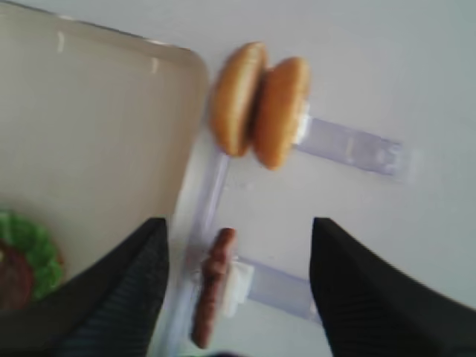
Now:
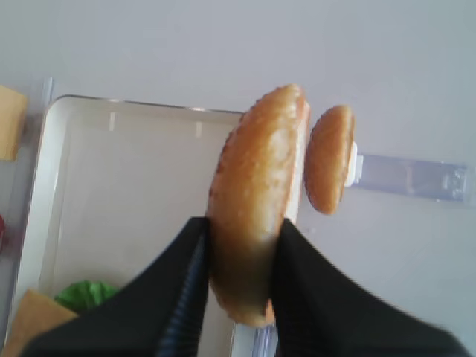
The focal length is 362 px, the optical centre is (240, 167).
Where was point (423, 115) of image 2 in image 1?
[373, 90]
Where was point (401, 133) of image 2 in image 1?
[350, 104]
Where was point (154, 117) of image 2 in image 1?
[105, 45]
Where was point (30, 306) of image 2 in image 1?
out of view
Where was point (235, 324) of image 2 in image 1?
hidden
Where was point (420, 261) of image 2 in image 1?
hidden
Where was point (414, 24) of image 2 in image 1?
out of view
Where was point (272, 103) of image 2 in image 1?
moved
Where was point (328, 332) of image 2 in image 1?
on the gripper
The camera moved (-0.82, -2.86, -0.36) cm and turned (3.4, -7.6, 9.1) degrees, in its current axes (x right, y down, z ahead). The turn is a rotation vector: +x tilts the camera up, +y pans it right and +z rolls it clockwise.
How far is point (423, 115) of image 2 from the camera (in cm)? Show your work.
In image 1: (373, 90)
Lens distortion: small
With the camera's turn undone = (373, 90) rotated by (-3.4, 7.6, -9.1) degrees = (415, 84)
Shift in y = 84 − 115 = -31 px
Pixels from centre = 84 − 167 = -83 px
Depth = (focal length × move down − pixels from centre × move ahead) ÷ shift = (362 × (-2.86) − (-83) × (-0.36)) ÷ (-31) = (-1035.32 − 29.88) ÷ (-31) = -1065.2 ÷ (-31) = 34.4 cm
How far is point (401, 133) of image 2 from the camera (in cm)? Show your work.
In image 1: (350, 104)
Lens distortion: small
With the camera's turn undone = (350, 104) rotated by (-3.4, 7.6, -9.1) degrees = (393, 102)
Shift in y = 102 − 133 = -31 px
Pixels from centre = 102 − 167 = -65 px
Depth = (focal length × move down − pixels from centre × move ahead) ÷ shift = (362 × (-2.86) − (-65) × (-0.36)) ÷ (-31) = (-1035.32 − 23.4) ÷ (-31) = -1058.72 ÷ (-31) = 34.2 cm
